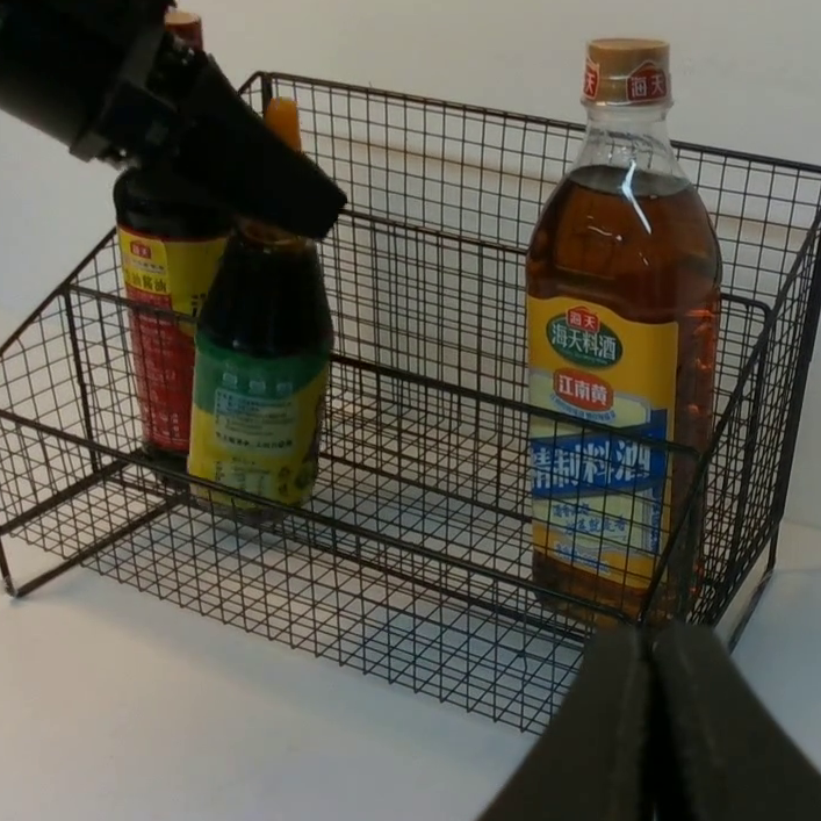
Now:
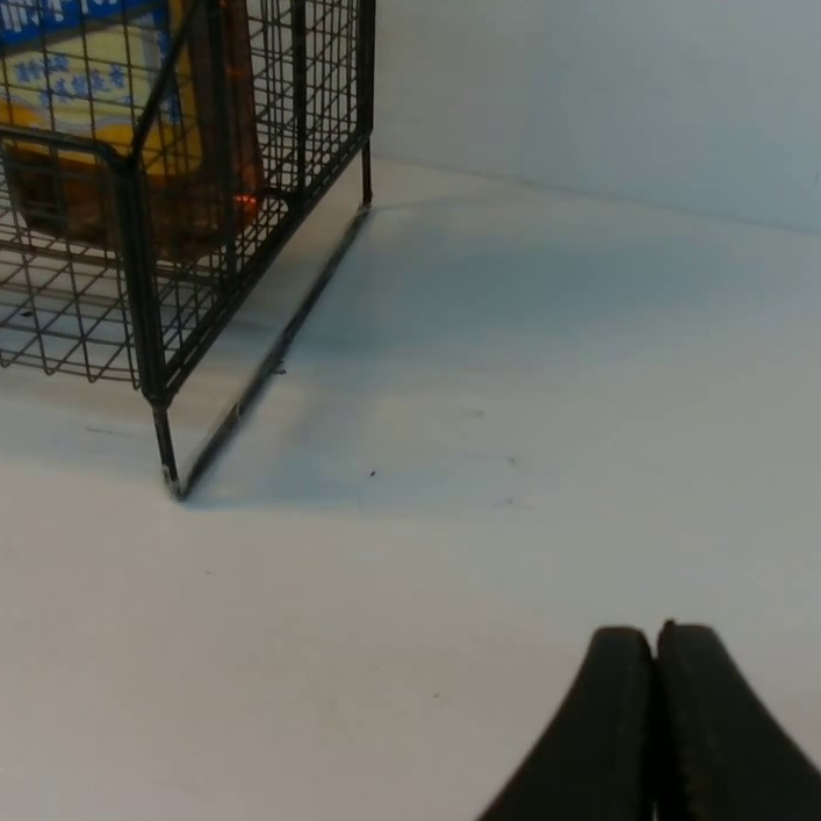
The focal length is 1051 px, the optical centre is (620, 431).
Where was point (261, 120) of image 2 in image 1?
[709, 532]
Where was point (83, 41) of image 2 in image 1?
[603, 499]
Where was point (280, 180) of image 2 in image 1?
[714, 573]
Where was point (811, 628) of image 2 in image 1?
out of view
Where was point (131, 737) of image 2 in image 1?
out of view
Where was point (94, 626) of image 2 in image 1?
out of view
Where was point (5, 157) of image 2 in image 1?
[535, 559]
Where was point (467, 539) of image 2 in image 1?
out of view
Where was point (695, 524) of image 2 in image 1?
out of view
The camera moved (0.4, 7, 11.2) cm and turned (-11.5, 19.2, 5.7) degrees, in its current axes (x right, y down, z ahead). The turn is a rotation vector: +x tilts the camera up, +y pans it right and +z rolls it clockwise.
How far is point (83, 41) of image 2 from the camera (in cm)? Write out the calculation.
Match in image 1: (603, 499)
Lens distortion: small
Corrected for the turn = (603, 499) rotated by (11.5, -19.2, -5.7) degrees = (229, 303)
Parallax in y = 303 - 41 = 262 px
Pixels from centre = 303 - 431 = -128 px
Depth = (focal length * move down - pixels from centre * move ahead) / parallax = (1051 * 7 - (-128) * 11.2) / 262 = (7357 - (-1433.6)) / 262 = 8790.6 / 262 = 33.6 cm
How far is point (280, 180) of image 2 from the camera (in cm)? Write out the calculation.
Match in image 1: (714, 573)
Lens distortion: small
Corrected for the turn = (714, 573) rotated by (11.5, -19.2, -5.7) degrees = (360, 368)
Parallax in y = 368 - 180 = 188 px
Pixels from centre = 368 - 431 = -63 px
Depth = (focal length * move down - pixels from centre * move ahead) / parallax = (1051 * 7 - (-63) * 11.2) / 188 = (7357 - (-705.6)) / 188 = 8062.6 / 188 = 42.9 cm
